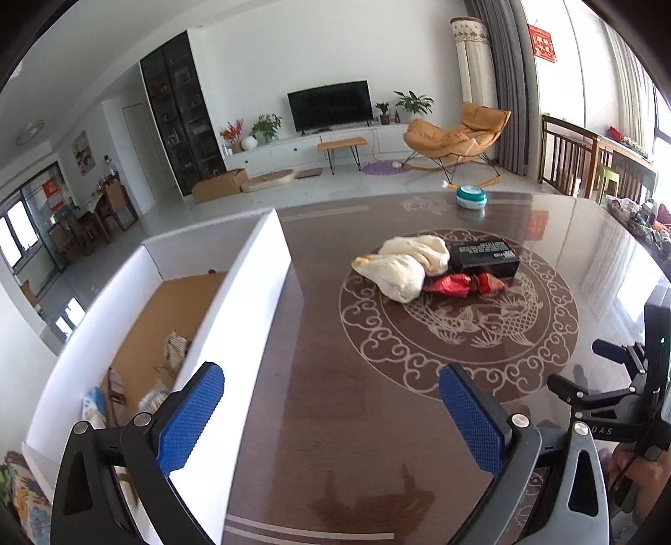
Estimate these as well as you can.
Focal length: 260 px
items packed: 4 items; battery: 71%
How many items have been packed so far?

So far, 4 items have been packed.

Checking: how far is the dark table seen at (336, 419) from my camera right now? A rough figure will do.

23 centimetres

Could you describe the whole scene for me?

A gripper with blue textured pads reaches over a glossy brown table in a bright home, with an open white box on the left and a few small items towards the middle. Behind it is a living area with a television on a white cabinet, potted plants and a tan lounge chair. A second black gripper device, with a hand near it, shows at the right edge.

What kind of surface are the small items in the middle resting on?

They are on a shiny brown tabletop decorated with an ornate circular pattern.

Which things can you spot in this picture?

I can see a large white open box, some pale and red wrapped items, a small black box, a round container, a TV, potted plants and a tan lounge chair.

